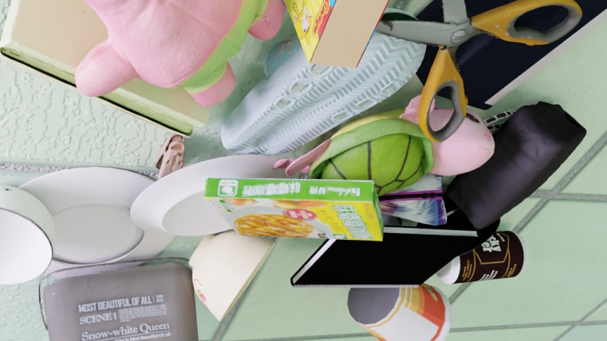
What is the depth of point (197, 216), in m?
0.770
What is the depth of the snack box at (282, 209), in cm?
72.6
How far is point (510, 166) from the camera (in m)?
0.782
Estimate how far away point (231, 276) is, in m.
0.823
